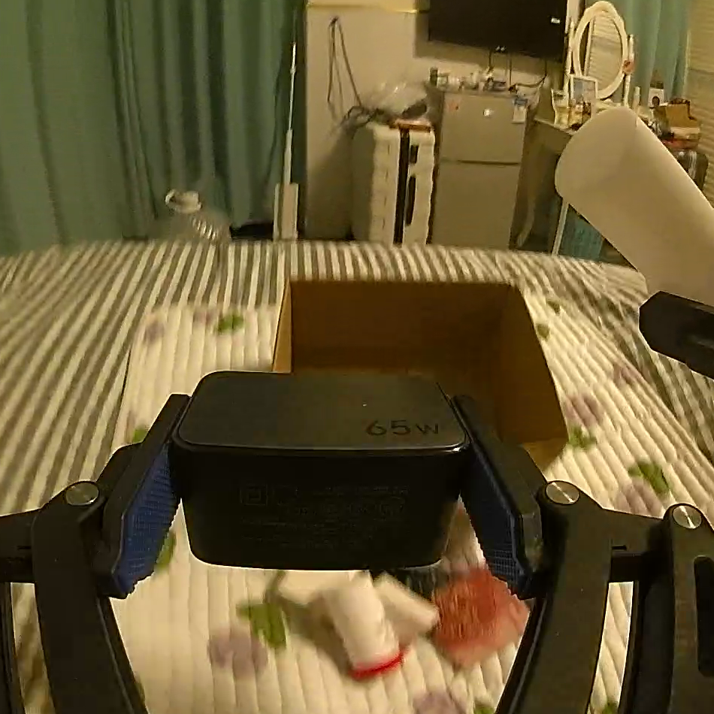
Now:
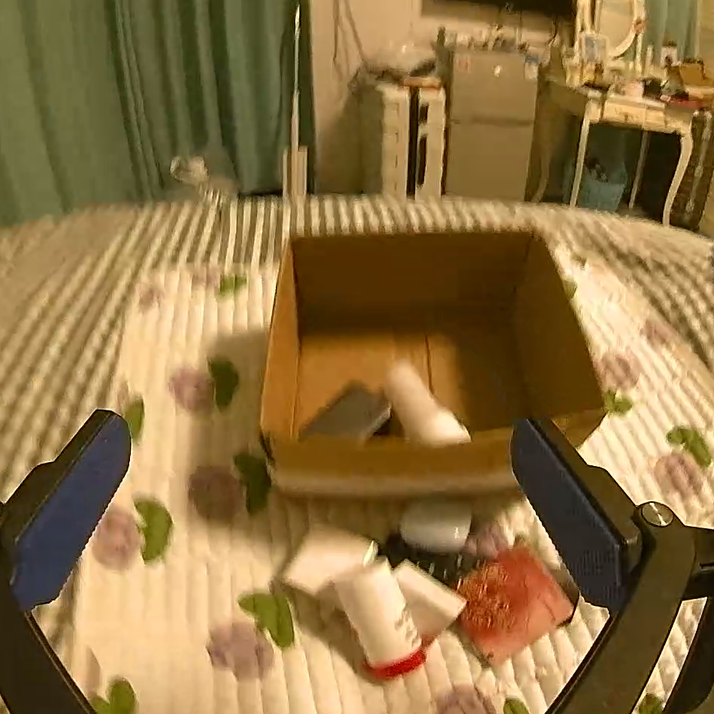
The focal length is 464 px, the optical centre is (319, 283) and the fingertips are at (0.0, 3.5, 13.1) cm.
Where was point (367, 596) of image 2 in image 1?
[351, 606]
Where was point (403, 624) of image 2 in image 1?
[383, 631]
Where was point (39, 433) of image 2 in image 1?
[55, 454]
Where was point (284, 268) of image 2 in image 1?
[283, 311]
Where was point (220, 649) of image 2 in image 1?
[219, 651]
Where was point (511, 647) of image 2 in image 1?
[480, 654]
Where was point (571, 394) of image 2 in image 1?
[539, 426]
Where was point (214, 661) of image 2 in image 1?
[214, 661]
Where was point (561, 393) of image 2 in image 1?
[529, 428]
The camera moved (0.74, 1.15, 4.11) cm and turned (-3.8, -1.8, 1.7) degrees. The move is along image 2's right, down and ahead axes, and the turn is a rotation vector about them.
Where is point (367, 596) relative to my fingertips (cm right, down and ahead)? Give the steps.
Match in image 1: (351, 606)
Lens distortion: too large to triangulate
Depth: about 22.1 cm
Right of the camera: about 2.8 cm
Down from the camera: about 18.0 cm
Offset = (right, down, depth) - fingertips = (2.8, 18.0, 22.1) - (0.0, 3.5, 13.1) = (2.8, 14.5, 9.0) cm
If I closed now, would that point be between the fingertips? no
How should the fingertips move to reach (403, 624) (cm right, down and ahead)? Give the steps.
Match in image 1: (383, 631)
Lens distortion: too large to triangulate
Depth: about 21.3 cm
Right of the camera: about 4.9 cm
Down from the camera: about 19.9 cm
Offset = (right, down, depth) - fingertips = (4.9, 19.9, 21.3) - (0.0, 3.5, 13.1) = (4.9, 16.4, 8.2) cm
If I closed now, would that point be between the fingertips? no
